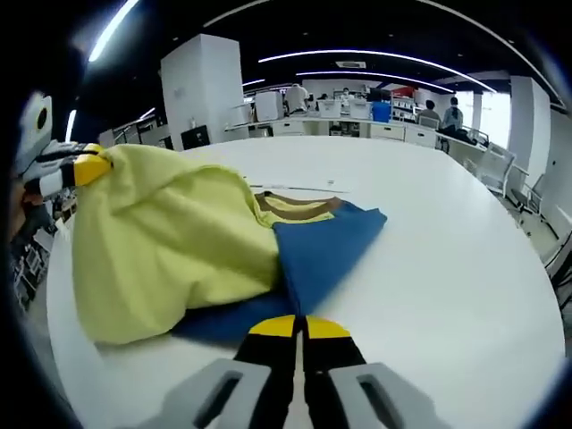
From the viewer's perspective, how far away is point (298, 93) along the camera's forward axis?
332.3 centimetres

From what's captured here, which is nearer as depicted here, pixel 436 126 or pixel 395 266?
pixel 395 266

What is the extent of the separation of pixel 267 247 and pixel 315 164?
1.181 feet

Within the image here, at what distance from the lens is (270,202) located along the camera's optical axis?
292mm

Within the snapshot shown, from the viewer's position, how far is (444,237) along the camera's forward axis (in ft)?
0.680

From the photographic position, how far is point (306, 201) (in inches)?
11.78

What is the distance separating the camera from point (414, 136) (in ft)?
5.232

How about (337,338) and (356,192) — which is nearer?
(337,338)

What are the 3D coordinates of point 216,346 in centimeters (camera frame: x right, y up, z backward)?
(-6.5, -9.7, -12.3)

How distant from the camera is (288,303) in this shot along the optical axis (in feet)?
0.470

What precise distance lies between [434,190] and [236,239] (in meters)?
0.397

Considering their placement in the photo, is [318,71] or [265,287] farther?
[318,71]

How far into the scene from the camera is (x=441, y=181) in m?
0.360

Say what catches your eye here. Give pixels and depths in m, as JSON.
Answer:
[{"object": "garment", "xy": [170, 241], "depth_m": 0.130}, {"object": "table", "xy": [447, 250], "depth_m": 0.187}]

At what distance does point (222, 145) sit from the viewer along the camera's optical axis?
911 millimetres

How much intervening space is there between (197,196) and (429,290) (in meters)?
0.239

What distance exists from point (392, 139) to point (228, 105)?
242.1 cm

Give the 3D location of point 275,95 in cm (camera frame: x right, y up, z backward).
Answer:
(-25.2, 162.2, -185.7)
